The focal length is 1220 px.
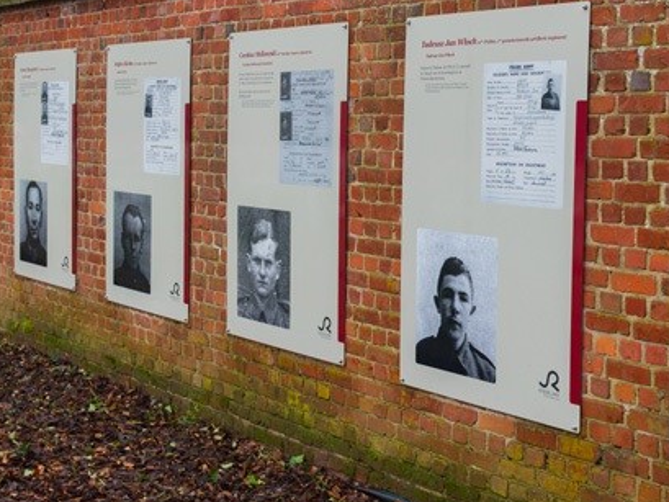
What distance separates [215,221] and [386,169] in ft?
5.50

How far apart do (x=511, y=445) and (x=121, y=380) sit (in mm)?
3685

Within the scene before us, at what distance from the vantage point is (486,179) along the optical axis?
196 inches

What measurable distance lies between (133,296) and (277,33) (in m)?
2.33

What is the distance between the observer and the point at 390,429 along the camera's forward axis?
566 cm

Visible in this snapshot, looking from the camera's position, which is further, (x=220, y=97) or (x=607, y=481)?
(x=220, y=97)

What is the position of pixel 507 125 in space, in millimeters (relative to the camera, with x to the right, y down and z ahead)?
(695, -506, 4873)

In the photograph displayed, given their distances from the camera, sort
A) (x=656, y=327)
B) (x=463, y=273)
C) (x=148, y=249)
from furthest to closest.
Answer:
(x=148, y=249) > (x=463, y=273) > (x=656, y=327)

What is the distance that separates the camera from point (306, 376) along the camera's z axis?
20.5 feet

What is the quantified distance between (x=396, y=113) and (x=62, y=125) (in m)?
3.81

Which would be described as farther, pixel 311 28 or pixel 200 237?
pixel 200 237

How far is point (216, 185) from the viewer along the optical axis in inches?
273

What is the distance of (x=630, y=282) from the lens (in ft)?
14.5

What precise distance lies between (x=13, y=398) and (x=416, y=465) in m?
3.54

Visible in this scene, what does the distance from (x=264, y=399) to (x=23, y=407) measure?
202 centimetres

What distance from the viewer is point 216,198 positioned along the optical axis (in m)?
6.94

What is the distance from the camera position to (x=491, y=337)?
5.01 m

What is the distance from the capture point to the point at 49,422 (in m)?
7.43

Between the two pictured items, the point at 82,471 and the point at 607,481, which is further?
the point at 82,471

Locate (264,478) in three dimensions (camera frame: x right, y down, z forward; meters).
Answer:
(-0.35, 1.13, 6.18)

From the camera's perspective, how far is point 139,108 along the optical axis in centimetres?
762

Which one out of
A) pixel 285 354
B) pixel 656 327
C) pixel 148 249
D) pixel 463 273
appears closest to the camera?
pixel 656 327

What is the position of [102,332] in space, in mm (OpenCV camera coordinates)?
(-1560, 545, 8269)
